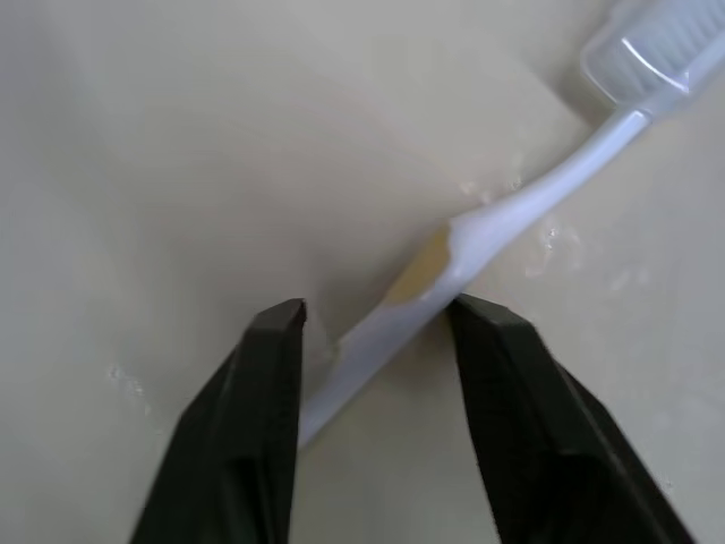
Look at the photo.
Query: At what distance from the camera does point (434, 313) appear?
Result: 9.0 cm
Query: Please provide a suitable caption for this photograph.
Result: A robotic gripper positioned over a white toothbrush on a pale, wet-looking surface.
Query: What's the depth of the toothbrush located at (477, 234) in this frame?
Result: 9.0 cm
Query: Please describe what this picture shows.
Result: The picture shows a white toothbrush with a tan patch on its handle lying diagonally on a pale, glossy surface with small droplets, with two black gripper fingers reaching in from the bottom edge.
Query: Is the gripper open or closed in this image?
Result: The gripper is open, with a clear gap between its two fingers.
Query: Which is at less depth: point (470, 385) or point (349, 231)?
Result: Point (470, 385)
